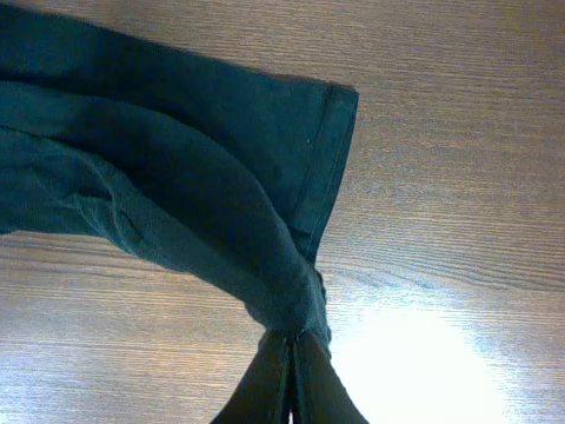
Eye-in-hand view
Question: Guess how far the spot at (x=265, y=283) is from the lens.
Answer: 344 mm

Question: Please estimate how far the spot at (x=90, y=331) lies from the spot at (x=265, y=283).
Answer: 172 mm

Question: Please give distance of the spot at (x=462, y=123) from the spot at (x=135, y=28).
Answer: 310 mm

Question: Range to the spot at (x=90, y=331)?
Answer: 359 mm

